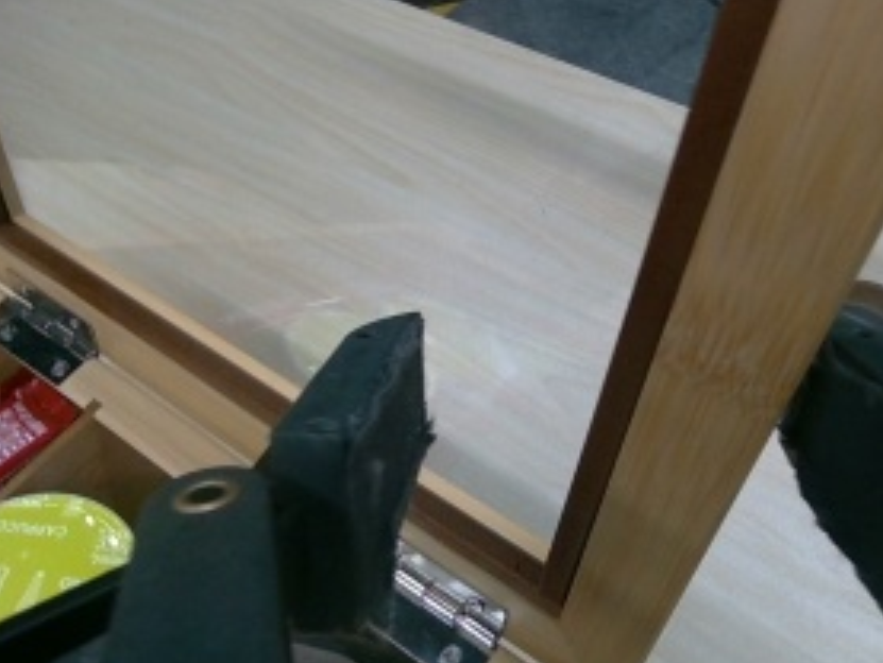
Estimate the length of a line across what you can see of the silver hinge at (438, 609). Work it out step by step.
True span ≈ 1.9 cm
Edges: (408, 656), (457, 582)
Apparent span = √((457 − 408)² + (656 − 582)²) = 89 px
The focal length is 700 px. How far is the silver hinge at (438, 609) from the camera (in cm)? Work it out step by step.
Depth = focal length × true span ÷ apparent span = 700 × 1.9 ÷ 89 = 14.9 cm
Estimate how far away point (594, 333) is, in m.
0.28
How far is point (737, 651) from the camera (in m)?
0.21
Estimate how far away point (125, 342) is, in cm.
18.0
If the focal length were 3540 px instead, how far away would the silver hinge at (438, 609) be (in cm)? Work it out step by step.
Depth = focal length × true span ÷ apparent span = 3540 × 1.9 ÷ 89 = 75.6 cm
